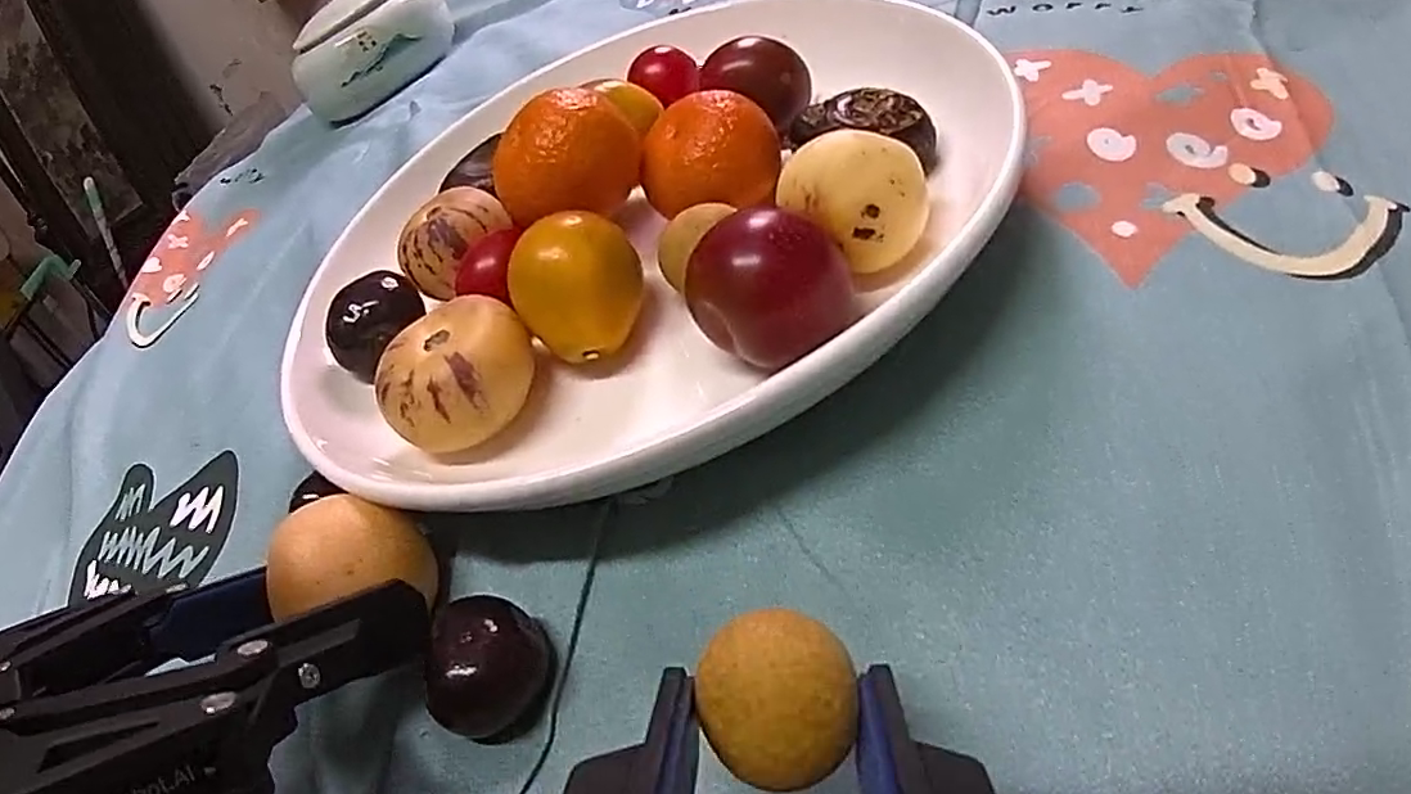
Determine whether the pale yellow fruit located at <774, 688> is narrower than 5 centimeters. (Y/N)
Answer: Y.
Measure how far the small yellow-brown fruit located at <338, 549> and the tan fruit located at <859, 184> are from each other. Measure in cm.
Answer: About 15.4 centimeters.
